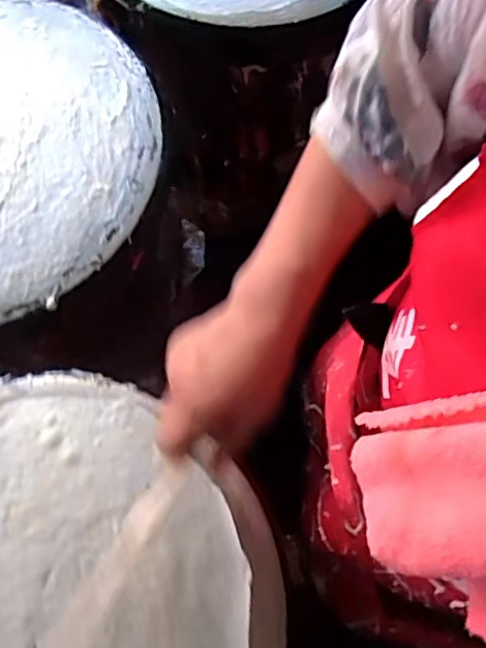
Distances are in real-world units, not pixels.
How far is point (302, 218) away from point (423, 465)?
0.191m

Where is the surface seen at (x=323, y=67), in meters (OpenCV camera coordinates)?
(0.099, -0.311, 0.735)

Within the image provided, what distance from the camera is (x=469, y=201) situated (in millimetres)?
281

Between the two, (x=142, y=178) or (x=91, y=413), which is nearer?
(x=91, y=413)

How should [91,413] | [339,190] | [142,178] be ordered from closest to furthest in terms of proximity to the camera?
[339,190], [91,413], [142,178]

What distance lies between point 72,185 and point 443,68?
0.356 m

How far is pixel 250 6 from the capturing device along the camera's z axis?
25.55 inches

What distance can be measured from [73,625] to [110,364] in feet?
1.718

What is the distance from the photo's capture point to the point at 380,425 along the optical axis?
1.054 feet

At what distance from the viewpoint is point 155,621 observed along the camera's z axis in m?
0.463

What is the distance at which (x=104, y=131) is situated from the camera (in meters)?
0.603

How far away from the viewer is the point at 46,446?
0.512 meters

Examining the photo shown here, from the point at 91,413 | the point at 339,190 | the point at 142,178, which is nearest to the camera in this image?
the point at 339,190

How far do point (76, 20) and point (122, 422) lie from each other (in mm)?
433

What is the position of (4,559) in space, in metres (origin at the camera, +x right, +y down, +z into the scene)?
(-0.181, 0.180, 0.479)

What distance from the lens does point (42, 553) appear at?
47.9 centimetres

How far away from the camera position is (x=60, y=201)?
0.578 meters

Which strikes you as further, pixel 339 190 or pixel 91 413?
pixel 91 413

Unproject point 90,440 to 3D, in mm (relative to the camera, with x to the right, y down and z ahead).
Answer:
(-124, 96, 512)

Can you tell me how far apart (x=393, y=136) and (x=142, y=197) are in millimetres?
280

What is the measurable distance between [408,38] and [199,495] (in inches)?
14.23

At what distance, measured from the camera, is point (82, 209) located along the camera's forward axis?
578mm
